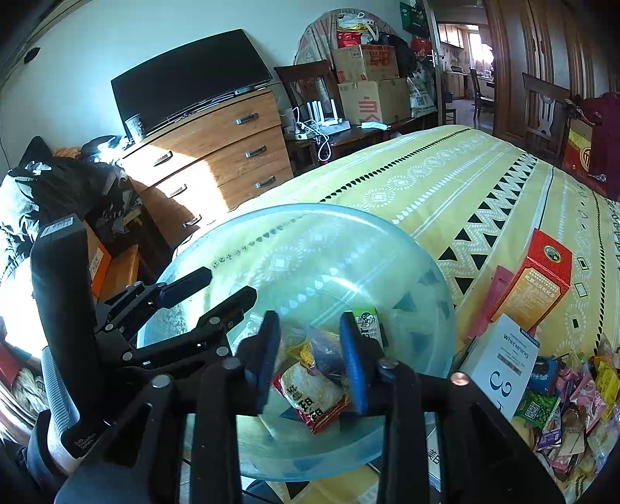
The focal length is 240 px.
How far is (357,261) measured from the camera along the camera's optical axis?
14.74 inches

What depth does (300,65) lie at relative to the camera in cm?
119.5

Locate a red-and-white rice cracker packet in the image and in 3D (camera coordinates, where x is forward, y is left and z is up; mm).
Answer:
[312,396], at (246, -3, -162)

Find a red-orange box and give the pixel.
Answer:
(537,283)

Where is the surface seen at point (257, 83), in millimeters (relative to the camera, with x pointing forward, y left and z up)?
(1000, 280, 933)

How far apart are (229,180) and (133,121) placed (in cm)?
58.9

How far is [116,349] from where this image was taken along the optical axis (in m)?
0.094

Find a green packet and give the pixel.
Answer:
(368, 322)

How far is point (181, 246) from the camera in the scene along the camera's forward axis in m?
0.557

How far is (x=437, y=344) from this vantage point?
0.179 metres

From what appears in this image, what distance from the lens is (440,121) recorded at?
158.5 centimetres

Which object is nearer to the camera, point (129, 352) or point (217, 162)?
point (129, 352)

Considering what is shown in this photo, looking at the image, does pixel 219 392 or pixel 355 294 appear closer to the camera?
pixel 219 392

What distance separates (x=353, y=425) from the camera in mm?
221

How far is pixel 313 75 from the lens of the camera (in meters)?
1.270

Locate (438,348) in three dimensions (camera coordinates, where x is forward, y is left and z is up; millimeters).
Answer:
(174, -112, -79)

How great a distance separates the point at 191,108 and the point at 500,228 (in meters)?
1.296

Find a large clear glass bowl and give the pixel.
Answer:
(422, 271)

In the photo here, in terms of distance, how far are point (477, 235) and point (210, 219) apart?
111.0 cm

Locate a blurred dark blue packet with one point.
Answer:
(326, 359)

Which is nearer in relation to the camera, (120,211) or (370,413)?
(370,413)

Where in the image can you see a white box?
(504, 363)

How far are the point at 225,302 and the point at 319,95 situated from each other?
5.493 feet
